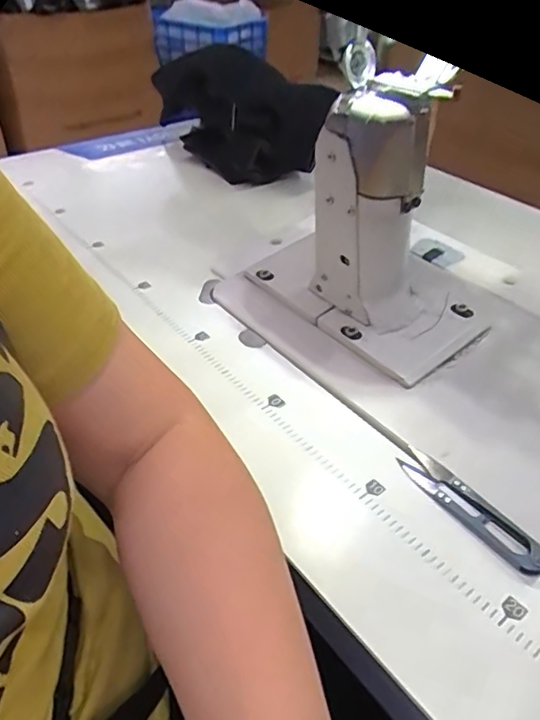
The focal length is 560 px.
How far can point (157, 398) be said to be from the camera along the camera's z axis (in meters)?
0.293

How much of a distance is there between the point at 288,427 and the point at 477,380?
14.5cm

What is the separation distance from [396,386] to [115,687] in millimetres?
263

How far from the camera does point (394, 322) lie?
0.447 m

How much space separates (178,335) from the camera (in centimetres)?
47.1

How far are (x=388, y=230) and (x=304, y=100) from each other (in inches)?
13.66

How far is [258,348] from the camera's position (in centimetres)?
45.9

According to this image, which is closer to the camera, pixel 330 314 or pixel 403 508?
pixel 403 508

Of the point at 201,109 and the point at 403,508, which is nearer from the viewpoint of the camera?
the point at 403,508

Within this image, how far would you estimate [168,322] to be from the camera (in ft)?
1.561

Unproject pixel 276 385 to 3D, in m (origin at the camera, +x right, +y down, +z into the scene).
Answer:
(0.005, 0.019, 0.424)

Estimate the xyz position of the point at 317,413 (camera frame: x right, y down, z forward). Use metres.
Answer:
(0.034, 0.039, 0.404)

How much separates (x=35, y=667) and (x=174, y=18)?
2.733m

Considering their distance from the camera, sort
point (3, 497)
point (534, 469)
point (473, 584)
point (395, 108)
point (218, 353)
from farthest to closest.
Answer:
1. point (218, 353)
2. point (534, 469)
3. point (395, 108)
4. point (473, 584)
5. point (3, 497)

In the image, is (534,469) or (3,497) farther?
(534,469)

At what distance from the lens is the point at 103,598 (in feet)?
1.092

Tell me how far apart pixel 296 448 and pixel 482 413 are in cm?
13.2

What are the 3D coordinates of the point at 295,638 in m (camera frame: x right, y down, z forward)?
(0.011, 0.120, 0.242)

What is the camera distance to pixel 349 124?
353 millimetres

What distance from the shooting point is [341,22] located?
33.6 cm

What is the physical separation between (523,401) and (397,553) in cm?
15.0

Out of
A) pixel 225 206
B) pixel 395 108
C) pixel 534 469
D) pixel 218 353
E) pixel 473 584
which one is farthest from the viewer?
pixel 225 206

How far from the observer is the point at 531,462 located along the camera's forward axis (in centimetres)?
36.6
